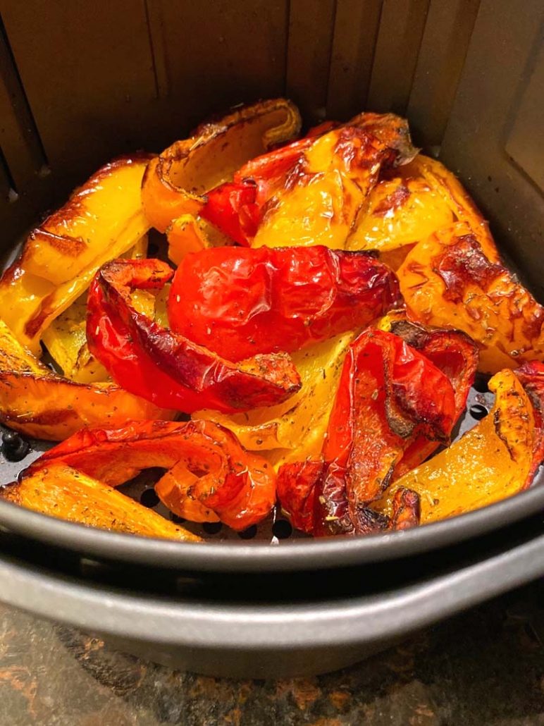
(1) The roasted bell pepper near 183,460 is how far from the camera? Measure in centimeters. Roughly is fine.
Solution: Approximately 32 centimeters
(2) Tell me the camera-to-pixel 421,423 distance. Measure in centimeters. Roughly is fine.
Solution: Approximately 32 centimeters
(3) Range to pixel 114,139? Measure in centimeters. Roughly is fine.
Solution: Approximately 42 centimeters
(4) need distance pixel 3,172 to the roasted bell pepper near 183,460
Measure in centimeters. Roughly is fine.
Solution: Approximately 16 centimeters
